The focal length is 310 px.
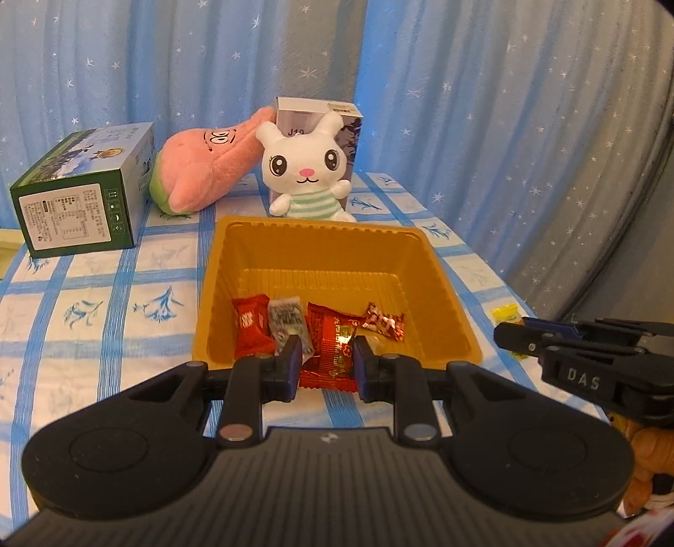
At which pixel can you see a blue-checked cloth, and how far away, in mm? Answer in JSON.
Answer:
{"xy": [105, 294], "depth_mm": 325}

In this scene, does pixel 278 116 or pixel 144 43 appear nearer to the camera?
pixel 278 116

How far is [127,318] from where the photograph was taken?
0.309 metres

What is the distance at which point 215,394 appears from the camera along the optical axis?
0.295 feet

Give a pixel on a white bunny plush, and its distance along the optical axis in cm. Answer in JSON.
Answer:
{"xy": [307, 168], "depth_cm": 41.0}

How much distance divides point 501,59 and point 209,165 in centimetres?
69.1

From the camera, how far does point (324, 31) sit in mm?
485

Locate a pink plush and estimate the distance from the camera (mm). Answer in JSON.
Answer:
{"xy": [207, 172], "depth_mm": 431}

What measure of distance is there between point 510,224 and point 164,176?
38.23 inches

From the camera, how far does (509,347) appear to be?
0.182 m

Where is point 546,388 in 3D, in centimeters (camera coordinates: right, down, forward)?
(28.8, 16.2, 32.0)

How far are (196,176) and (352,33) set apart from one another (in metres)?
0.432

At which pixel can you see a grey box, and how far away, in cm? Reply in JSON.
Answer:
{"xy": [315, 115], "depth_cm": 43.6}

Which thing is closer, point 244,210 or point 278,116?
point 278,116

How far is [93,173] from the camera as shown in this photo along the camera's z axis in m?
0.312

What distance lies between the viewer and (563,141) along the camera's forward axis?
27.64 inches

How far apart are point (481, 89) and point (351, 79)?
0.320 m

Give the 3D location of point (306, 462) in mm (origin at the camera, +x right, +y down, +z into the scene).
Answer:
(-4, 38, 52)

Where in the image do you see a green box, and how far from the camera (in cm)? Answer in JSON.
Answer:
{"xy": [80, 197], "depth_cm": 32.1}

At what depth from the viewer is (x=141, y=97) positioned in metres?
0.573

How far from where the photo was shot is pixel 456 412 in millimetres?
77

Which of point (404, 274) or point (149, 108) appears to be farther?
point (149, 108)

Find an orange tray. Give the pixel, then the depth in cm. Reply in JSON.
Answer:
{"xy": [329, 240], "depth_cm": 40.0}
